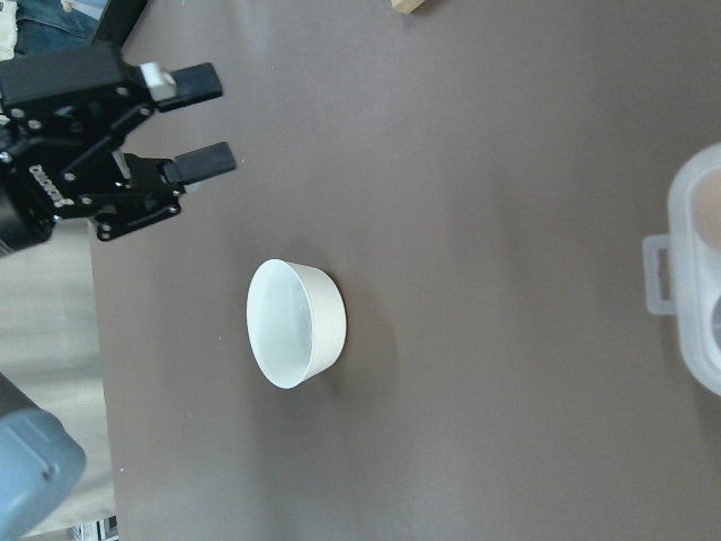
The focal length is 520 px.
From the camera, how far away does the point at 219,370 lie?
694 mm

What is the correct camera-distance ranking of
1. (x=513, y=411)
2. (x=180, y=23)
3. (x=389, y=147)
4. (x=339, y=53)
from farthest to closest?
(x=180, y=23)
(x=339, y=53)
(x=389, y=147)
(x=513, y=411)

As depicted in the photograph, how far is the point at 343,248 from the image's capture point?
0.469 meters

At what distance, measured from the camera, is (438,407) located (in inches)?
15.35

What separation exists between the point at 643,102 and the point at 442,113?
0.455 ft

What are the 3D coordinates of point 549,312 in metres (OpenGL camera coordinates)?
(0.113, -0.027, -0.315)

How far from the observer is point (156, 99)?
21.3 cm

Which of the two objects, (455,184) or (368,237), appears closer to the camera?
(455,184)

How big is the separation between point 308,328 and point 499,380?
0.220m

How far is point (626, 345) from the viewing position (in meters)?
0.280

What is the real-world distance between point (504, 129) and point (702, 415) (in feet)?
0.638

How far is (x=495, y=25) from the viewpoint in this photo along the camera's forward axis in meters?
0.333

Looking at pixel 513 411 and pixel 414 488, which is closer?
pixel 513 411

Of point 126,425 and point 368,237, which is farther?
point 126,425

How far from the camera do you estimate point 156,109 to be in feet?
0.708

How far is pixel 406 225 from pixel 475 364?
0.387 feet

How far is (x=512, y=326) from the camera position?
0.336 m

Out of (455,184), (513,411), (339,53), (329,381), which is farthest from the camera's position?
(329,381)

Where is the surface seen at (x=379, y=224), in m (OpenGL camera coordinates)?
(0.014, 0.036, -0.430)

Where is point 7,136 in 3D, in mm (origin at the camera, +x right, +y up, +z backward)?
(-146, 54, -214)

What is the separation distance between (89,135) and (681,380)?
0.985 ft

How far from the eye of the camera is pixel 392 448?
0.433m

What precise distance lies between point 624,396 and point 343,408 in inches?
10.37
